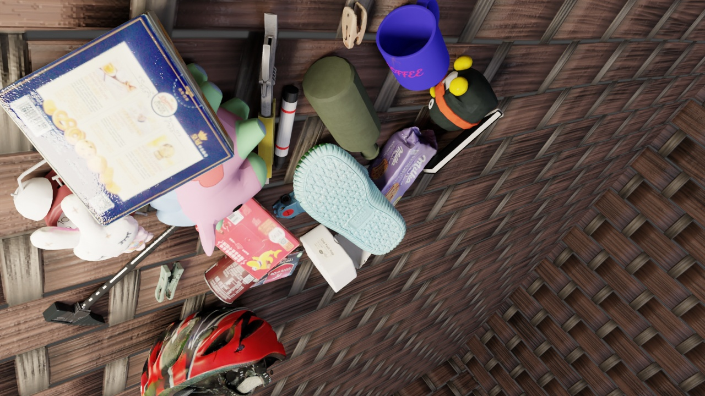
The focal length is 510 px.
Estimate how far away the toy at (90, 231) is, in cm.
54.4
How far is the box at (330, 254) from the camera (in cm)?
96.5
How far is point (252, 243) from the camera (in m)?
0.746
